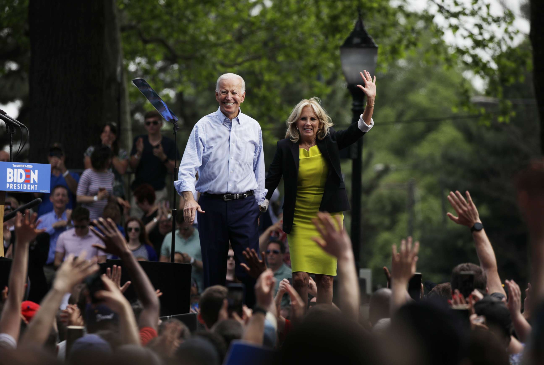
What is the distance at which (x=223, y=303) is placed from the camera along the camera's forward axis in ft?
27.9

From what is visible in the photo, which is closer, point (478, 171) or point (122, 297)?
point (122, 297)

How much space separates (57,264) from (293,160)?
5795mm

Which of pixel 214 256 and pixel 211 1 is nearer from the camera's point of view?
pixel 214 256

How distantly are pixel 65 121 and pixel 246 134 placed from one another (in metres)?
9.84

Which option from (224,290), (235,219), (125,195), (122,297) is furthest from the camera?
(125,195)

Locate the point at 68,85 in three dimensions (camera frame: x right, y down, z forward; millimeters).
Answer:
(-3110, -1492, 22828)

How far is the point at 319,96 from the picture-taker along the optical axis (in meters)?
47.5

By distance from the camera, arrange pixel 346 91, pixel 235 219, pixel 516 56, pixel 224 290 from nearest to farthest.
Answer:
pixel 224 290
pixel 235 219
pixel 516 56
pixel 346 91

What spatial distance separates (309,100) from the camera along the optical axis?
43.1ft

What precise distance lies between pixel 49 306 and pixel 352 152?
566 inches

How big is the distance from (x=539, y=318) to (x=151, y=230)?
1462 centimetres

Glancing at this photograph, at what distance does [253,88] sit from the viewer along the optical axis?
4325cm

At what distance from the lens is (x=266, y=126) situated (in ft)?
148

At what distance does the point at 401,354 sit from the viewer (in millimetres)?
5937

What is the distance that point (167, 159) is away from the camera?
19937 millimetres

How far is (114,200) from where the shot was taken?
1905 centimetres

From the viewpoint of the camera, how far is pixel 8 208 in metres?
19.0

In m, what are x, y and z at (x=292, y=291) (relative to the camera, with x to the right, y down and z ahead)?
(0.11, 0.60, 8.16)

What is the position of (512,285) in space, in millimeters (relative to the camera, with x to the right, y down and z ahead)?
(1396, 600, 8656)

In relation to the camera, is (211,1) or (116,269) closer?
(116,269)

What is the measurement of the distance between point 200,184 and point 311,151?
3.35ft

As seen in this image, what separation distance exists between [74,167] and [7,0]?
12335mm
